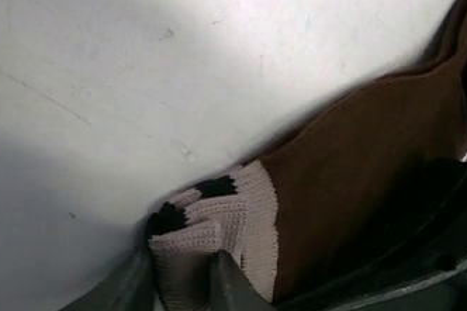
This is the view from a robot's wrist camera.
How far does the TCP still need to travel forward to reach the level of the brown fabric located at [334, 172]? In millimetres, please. 45
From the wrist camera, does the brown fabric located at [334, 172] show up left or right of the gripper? right
